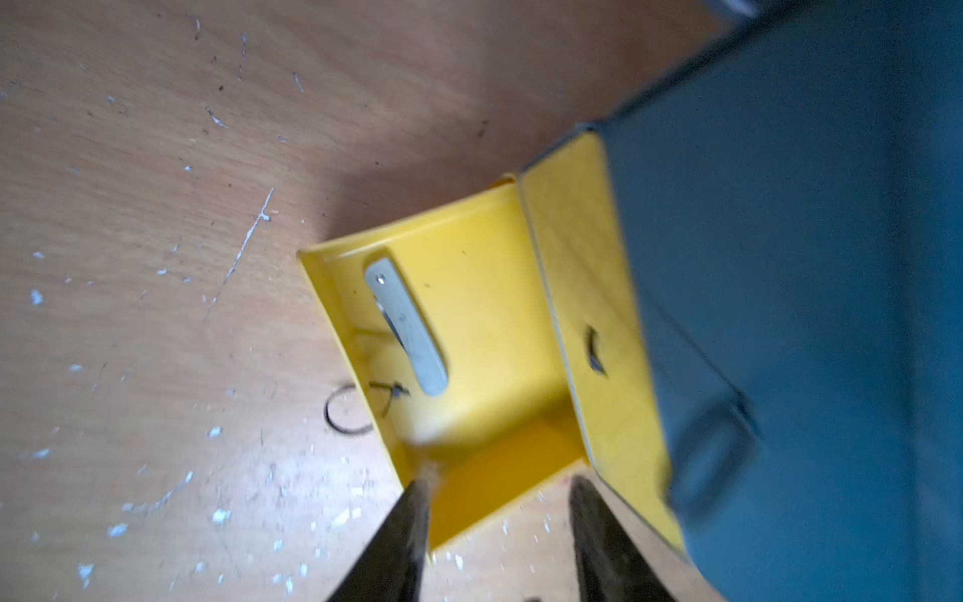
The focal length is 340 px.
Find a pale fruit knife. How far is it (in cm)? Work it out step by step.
Pixel: (407, 326)
Endpoints: (374, 262), (443, 392)
Size in the image = √((443 − 374)² + (392 − 262)²) = 147 px
Actual size ≈ 10.5 cm
Distance from the camera = focal length × actual size / size in the image = 340 × 10.5 / 147 = 24.3 cm
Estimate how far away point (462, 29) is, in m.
0.241
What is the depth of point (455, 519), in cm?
22.6
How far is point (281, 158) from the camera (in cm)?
21.2
